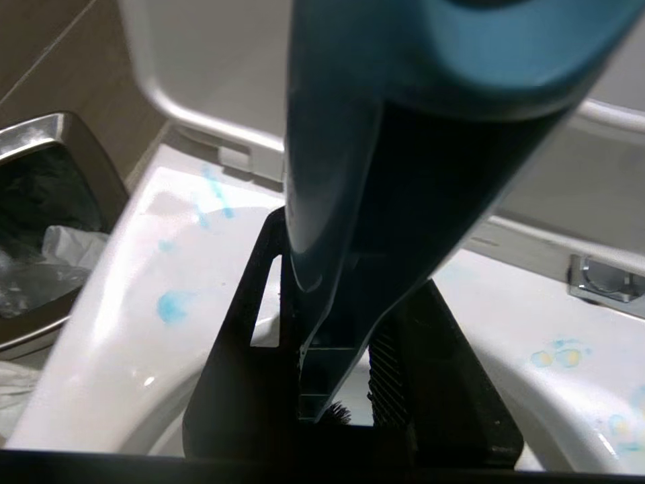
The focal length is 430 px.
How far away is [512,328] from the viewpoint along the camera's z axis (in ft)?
0.808

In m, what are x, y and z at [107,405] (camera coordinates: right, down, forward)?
(-0.111, 0.084, 0.213)

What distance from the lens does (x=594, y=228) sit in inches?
8.27

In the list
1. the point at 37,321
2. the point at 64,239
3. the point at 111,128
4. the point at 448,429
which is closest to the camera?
the point at 448,429

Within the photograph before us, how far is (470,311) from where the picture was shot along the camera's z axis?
9.78 inches

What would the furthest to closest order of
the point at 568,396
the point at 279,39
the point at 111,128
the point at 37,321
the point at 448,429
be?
the point at 111,128
the point at 37,321
the point at 568,396
the point at 279,39
the point at 448,429

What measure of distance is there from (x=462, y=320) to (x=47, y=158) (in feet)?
1.464

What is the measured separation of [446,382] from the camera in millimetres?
80

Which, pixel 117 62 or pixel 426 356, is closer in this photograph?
pixel 426 356

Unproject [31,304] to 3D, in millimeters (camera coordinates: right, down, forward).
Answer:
(-272, 59, 380)

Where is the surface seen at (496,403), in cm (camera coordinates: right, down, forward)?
(3.0, 2.8, 7.7)

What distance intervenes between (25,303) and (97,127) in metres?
0.354

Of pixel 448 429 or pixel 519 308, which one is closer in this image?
pixel 448 429

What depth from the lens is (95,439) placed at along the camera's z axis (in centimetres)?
20.6

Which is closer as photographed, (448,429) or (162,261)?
(448,429)

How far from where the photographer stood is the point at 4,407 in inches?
22.58

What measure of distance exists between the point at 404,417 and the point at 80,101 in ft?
2.176

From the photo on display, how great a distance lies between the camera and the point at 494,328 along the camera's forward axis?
246mm

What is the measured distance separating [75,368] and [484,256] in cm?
23.5

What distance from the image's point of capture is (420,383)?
0.079 meters

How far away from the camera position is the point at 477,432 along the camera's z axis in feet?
0.234

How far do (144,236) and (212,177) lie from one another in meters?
0.056

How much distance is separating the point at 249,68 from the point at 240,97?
0.019 meters
